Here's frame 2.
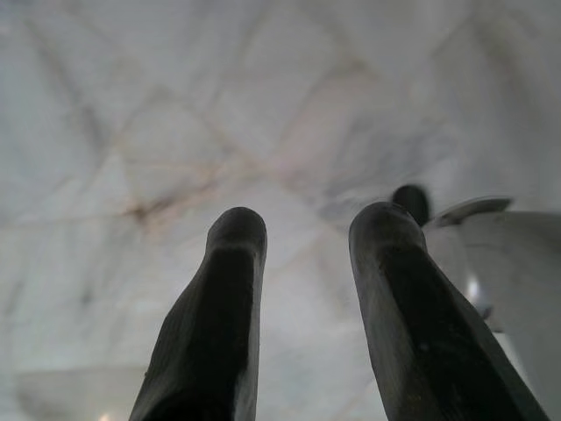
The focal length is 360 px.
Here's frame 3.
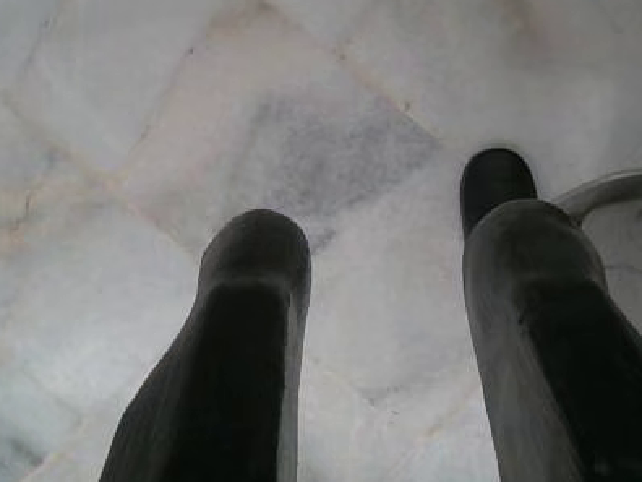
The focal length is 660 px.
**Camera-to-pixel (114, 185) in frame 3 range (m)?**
From the lens, pixel (114, 185) in frame 3 is about 0.643 m away.

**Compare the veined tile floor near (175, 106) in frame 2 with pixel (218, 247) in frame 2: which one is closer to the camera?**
Comparing the veined tile floor near (175, 106) in frame 2 with pixel (218, 247) in frame 2, the nearer to the camera is pixel (218, 247) in frame 2.

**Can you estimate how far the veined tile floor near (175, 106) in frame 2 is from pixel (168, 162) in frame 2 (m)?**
Pixel (168, 162) in frame 2 and the veined tile floor near (175, 106) in frame 2 sit about 0.098 m from each other.

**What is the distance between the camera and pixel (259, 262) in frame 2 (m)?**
The camera is separated from pixel (259, 262) in frame 2 by 0.085 m.

